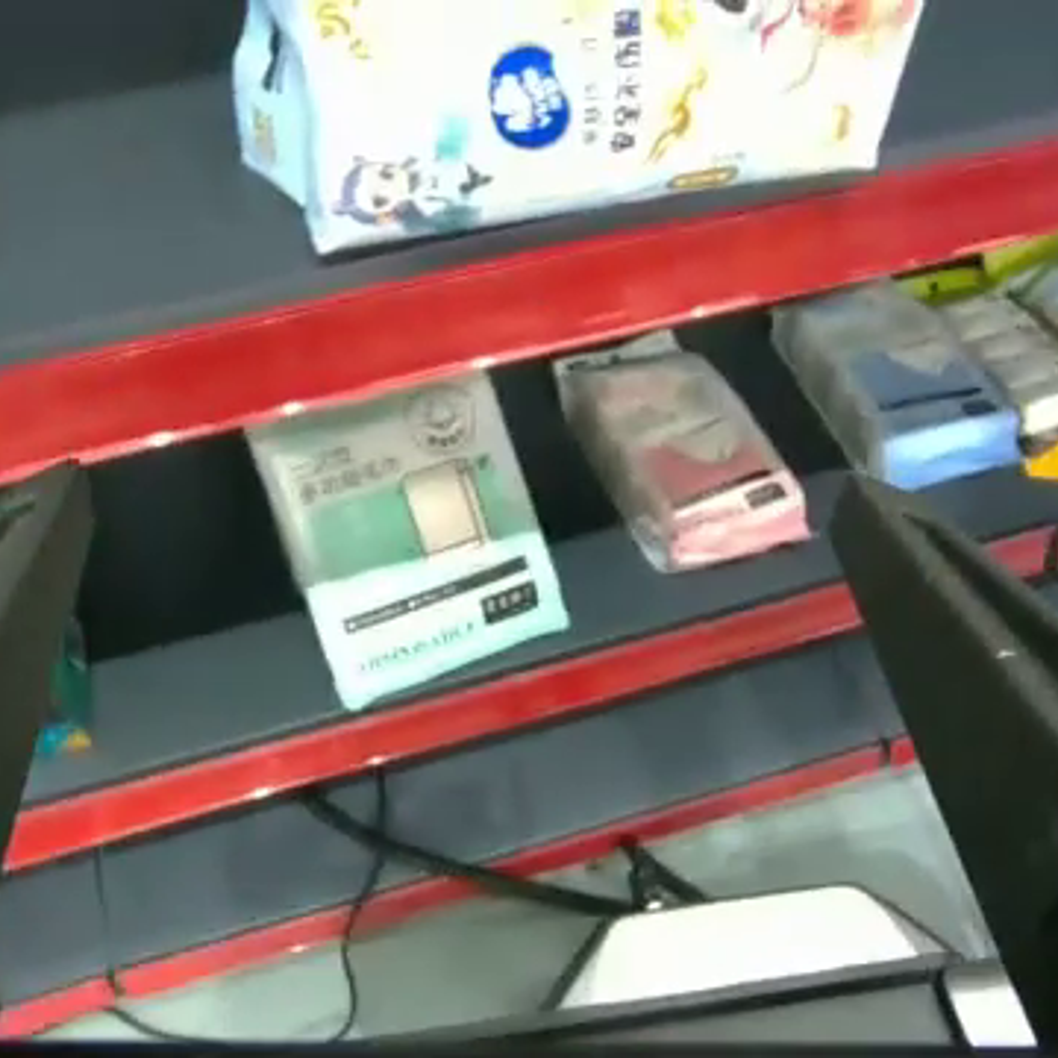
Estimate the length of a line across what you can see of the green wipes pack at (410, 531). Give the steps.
Actual size ≈ 17.7 cm
Edges: (294, 572), (524, 492)
Size in the image = √((524 − 294)² + (572 − 492)²) = 244 px
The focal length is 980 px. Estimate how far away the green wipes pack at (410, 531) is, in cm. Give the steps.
Distance from the camera = focal length × actual size / size in the image = 980 × 17.7 / 244 = 71.1 cm
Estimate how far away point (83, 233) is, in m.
0.38
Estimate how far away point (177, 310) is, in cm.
35.0
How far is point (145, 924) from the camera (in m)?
1.10
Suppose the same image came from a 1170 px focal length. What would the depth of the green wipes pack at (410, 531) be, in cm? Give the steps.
Distance from the camera = focal length × actual size / size in the image = 1170 × 17.7 / 244 = 84.9 cm
